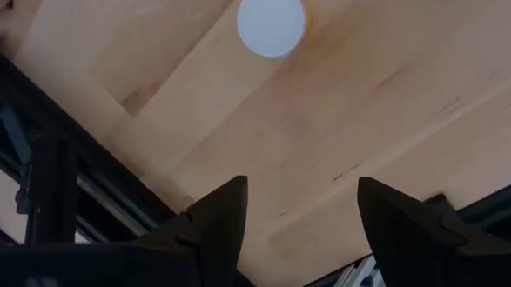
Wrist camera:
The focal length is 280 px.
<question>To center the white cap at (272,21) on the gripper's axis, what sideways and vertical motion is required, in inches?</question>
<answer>0.5 inches left, then 2.5 inches up</answer>
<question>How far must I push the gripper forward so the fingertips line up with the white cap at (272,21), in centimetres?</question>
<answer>3.4 centimetres</answer>
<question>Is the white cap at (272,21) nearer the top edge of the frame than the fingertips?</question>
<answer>yes</answer>
